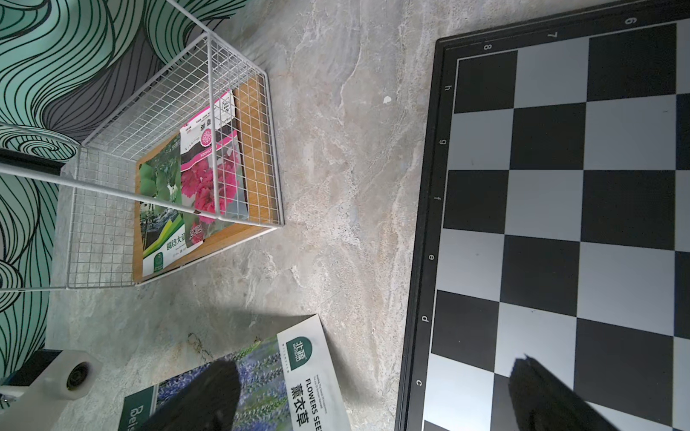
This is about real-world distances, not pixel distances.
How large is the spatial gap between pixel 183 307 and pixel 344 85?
34.7cm

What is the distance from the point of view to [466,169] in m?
0.198

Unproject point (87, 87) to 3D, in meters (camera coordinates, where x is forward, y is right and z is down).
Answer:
(0.577, -0.481, -0.225)

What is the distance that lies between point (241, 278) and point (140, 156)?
1.136 feet

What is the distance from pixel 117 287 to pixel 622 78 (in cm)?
63.8

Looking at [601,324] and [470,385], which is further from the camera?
[470,385]

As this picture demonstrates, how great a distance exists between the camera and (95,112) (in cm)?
63.7

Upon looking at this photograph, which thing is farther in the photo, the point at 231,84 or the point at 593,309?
the point at 231,84

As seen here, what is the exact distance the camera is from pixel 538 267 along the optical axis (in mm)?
167

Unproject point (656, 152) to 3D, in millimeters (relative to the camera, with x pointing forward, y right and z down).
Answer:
(143, 171, -32)

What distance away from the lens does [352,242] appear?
11.14 inches

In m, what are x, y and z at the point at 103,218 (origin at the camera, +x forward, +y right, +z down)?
(0.596, -0.464, 0.004)

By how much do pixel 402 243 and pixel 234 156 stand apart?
0.239 m

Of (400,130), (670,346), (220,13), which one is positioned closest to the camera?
(670,346)

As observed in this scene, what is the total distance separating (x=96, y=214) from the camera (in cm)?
61.2

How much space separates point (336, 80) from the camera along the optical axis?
0.320 m

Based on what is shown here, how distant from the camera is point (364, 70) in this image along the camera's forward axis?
0.300 m

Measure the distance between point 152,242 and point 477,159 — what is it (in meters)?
0.457

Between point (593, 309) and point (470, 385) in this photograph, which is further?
point (470, 385)

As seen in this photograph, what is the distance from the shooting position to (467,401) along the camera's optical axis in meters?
0.178

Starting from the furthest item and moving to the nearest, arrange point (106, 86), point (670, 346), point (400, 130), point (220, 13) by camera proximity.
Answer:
1. point (106, 86)
2. point (220, 13)
3. point (400, 130)
4. point (670, 346)

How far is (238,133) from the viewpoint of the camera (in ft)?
1.233

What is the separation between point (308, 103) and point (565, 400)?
1.083ft
